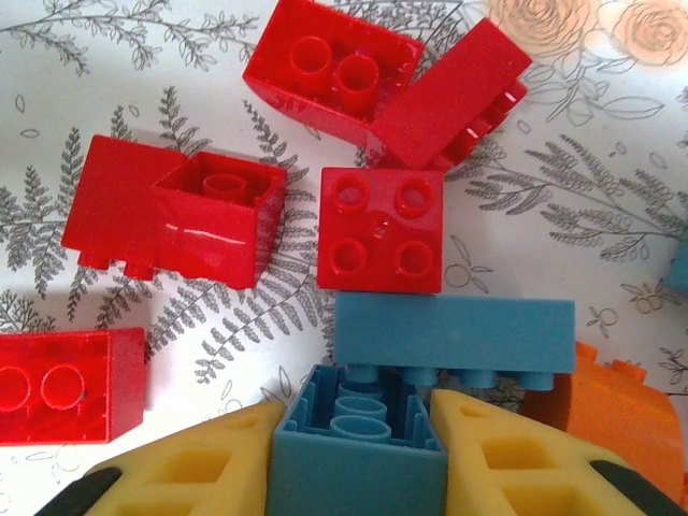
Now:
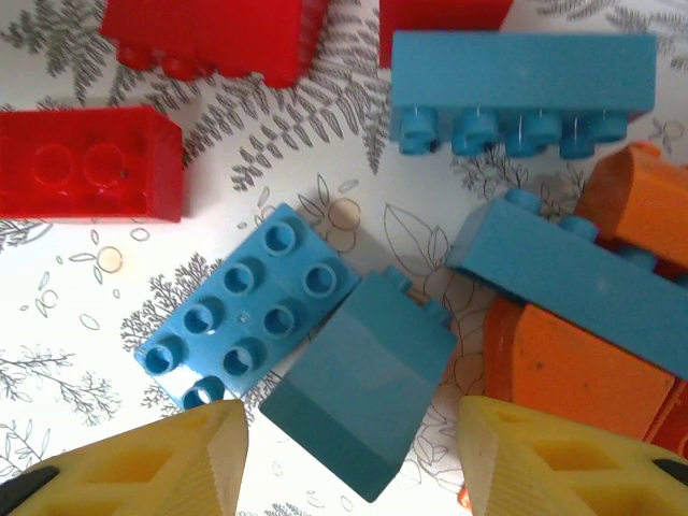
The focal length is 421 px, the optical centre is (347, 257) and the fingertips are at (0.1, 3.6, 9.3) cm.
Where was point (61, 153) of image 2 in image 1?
[19, 375]
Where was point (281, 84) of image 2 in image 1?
[240, 288]
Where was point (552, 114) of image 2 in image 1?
[483, 371]
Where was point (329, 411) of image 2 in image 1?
out of view
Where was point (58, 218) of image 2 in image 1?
[14, 445]
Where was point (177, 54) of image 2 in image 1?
[138, 263]
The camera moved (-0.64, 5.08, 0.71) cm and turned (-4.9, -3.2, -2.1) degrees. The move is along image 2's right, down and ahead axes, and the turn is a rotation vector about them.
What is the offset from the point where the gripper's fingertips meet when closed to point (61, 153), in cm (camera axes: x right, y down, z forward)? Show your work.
Same point in image 1: (19, 375)
Lens distortion: small
Without the rotation = (19, 375) rotated by (4.9, 3.2, 2.1) degrees = (58, 322)
Disparity in y = 322 - 153 = 169 px
Pixels from centre = 322 - 257 = 65 px
Depth = (focal length · move down - pixels from centre · move ahead) / disparity = (421 · 5.08 - 65 · 0.71) / 169 = (2138.68 - 46.15) / 169 = 2092.53 / 169 = 12.4 cm
Right of the camera = (x - centre x) · depth / focal length = (61 - 347) · 12.4 / 421 = -8.4 cm
Down from the camera = (y - centre y) · depth / focal length = (153 - 257) · 12.4 / 421 = -3.1 cm
Offset = (right, down, depth) - fingertips = (-8.4, -3.1, 12.4) - (0.1, 3.6, 9.3) = (-8.5, -6.7, 3.1) cm
Would closing now pinch that exact spot? no
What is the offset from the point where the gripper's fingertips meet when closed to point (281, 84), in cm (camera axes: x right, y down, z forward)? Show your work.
Same point in image 1: (240, 288)
Lens distortion: small
Without the rotation = (240, 288) rotated by (4.9, 3.2, 2.1) degrees = (265, 248)
Disparity in y = 248 - 84 = 164 px
Pixels from centre = 248 - 257 = -9 px
Depth = (focal length · move down - pixels from centre · move ahead) / disparity = (421 · 5.08 - (-9) · 0.71) / 164 = (2138.68 - (-6.39)) / 164 = 2145.07 / 164 = 13.1 cm
Right of the camera = (x - centre x) · depth / focal length = (281 - 347) · 13.1 / 421 = -2.1 cm
Down from the camera = (y - centre y) · depth / focal length = (84 - 257) · 13.1 / 421 = -5.4 cm
Offset = (right, down, depth) - fingertips = (-2.1, -5.4, 13.1) - (0.1, 3.6, 9.3) = (-2.2, -9.0, 3.8) cm
Would closing now pinch that exact spot? no
